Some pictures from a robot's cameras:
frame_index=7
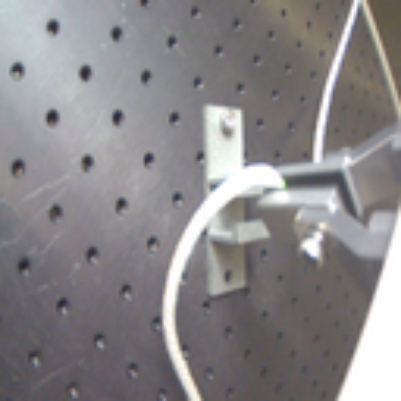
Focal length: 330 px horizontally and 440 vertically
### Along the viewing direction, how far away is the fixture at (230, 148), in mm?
From the lens, the fixture at (230, 148) is about 207 millimetres away.

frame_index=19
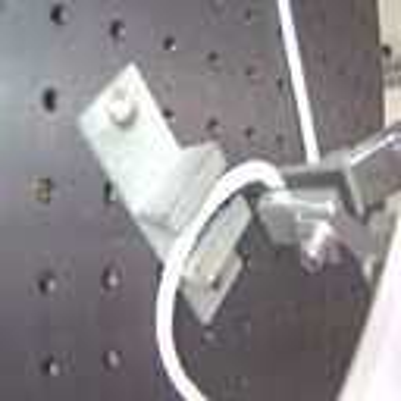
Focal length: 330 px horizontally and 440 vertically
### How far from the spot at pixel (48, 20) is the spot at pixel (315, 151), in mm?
The straight-line distance between the spot at pixel (315, 151) and the spot at pixel (48, 20) is 157 millimetres.

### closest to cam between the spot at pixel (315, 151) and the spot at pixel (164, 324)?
Of the spot at pixel (315, 151) and the spot at pixel (164, 324), the lower depth value goes to the spot at pixel (164, 324).

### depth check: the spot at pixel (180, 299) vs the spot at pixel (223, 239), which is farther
Of the spot at pixel (180, 299) and the spot at pixel (223, 239), the one with the larger depth is the spot at pixel (180, 299).

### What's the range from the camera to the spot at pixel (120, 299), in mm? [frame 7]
The depth of the spot at pixel (120, 299) is 168 millimetres.

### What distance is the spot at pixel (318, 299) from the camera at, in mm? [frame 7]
The picture puts the spot at pixel (318, 299) at a depth of 275 millimetres.

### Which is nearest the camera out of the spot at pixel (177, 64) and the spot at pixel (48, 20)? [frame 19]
Between the spot at pixel (177, 64) and the spot at pixel (48, 20), the one more in the foreground is the spot at pixel (48, 20).

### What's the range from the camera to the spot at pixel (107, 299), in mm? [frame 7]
The picture puts the spot at pixel (107, 299) at a depth of 164 millimetres.

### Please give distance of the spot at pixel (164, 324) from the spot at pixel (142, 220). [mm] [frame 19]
As the crow flies, the spot at pixel (164, 324) to the spot at pixel (142, 220) is 32 millimetres.

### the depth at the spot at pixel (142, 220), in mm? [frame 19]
The camera sees the spot at pixel (142, 220) at a depth of 127 millimetres.

